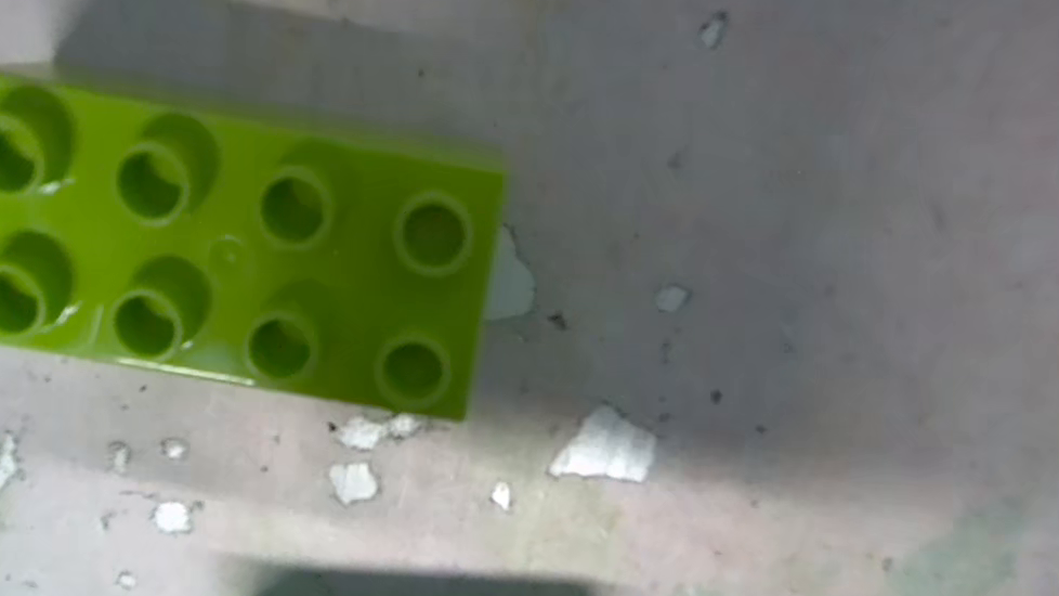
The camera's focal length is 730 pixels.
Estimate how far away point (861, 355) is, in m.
0.12
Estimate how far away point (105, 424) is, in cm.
11.9
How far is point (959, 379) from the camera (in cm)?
11.6
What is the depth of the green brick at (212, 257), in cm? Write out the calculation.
Actual size ≈ 3.2 cm
Edges: (193, 374), (237, 110)
Apparent size = sqrt((237 - 193)^2 + (374 - 110)^2) = 268 px
Distance from the camera = focal length * actual size / apparent size = 730 * 3.2 / 268 = 8.7 cm
